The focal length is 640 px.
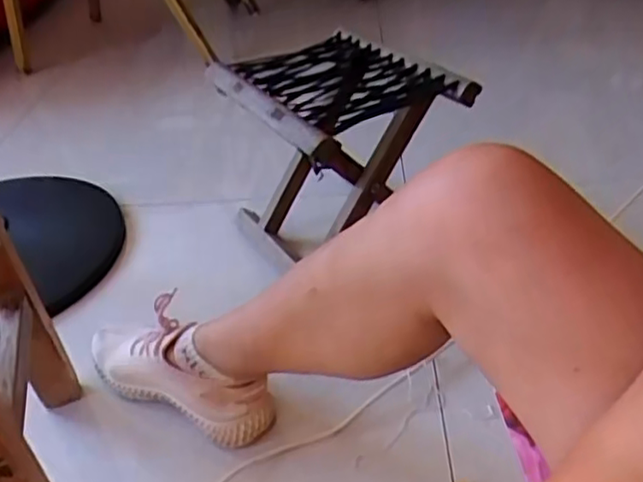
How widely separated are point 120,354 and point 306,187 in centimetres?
39.4

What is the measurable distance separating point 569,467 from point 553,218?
0.140 metres

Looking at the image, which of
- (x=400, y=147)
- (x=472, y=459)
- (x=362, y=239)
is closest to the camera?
(x=362, y=239)

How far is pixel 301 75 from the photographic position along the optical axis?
0.823 metres

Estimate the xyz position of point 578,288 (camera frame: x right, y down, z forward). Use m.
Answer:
(0.146, 0.027, 0.363)

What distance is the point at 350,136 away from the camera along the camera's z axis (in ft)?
2.298

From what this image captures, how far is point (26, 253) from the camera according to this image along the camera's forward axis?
104.5 centimetres

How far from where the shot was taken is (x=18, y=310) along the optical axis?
60.1cm

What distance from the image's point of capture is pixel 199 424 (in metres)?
0.677

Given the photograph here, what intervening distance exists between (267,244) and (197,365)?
324 millimetres

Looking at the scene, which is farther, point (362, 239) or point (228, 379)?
point (228, 379)

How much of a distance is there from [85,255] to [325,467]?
2.011 feet

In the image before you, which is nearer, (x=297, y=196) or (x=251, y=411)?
(x=251, y=411)

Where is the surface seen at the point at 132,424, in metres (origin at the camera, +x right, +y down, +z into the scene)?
(-0.206, 0.200, 0.695)

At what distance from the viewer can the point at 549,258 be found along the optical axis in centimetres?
36.4

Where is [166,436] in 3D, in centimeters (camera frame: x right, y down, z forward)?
(-16.6, 20.8, 68.1)

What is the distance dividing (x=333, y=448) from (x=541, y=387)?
33.1cm

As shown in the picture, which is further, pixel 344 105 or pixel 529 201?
pixel 344 105

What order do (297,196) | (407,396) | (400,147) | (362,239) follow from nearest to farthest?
(362,239) < (407,396) < (400,147) < (297,196)

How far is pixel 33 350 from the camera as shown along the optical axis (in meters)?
0.684

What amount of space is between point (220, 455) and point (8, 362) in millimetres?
232

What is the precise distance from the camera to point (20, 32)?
1601 mm

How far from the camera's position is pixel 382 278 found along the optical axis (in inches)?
16.85
